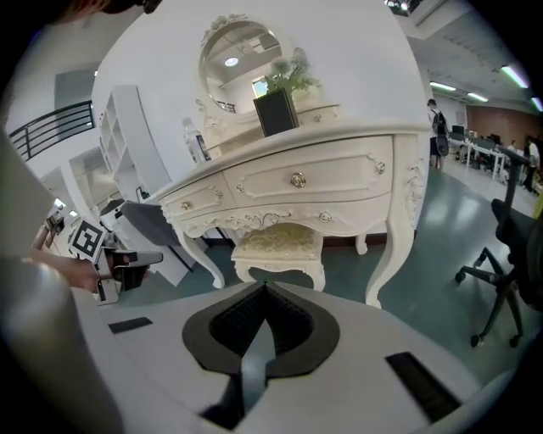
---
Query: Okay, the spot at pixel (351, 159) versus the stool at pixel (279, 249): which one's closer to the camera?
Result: the spot at pixel (351, 159)
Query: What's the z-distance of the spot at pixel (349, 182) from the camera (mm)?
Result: 216 millimetres
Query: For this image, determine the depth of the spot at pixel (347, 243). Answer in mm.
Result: 802 millimetres
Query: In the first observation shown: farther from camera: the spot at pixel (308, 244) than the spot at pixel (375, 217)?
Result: yes
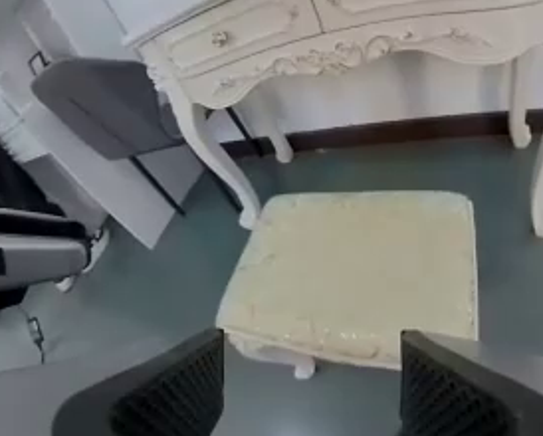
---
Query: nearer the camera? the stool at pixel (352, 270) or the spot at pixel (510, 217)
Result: the stool at pixel (352, 270)
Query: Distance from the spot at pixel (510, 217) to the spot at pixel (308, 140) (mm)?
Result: 841 millimetres
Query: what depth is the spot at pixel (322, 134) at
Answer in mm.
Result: 1202 millimetres
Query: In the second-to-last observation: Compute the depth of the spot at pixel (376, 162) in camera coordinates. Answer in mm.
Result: 183 millimetres
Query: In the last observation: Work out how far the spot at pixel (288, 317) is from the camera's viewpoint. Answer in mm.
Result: 376 millimetres
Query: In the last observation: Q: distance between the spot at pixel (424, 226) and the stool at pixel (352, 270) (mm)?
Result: 116 millimetres
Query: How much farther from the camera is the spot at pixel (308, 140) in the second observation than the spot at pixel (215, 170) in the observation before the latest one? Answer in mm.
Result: 935 millimetres
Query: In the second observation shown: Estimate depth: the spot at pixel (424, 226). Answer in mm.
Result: 369 millimetres
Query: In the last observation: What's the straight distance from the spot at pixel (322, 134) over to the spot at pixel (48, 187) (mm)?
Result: 1423 millimetres
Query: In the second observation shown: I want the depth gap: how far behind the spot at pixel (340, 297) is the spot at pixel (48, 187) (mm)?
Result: 1067 millimetres
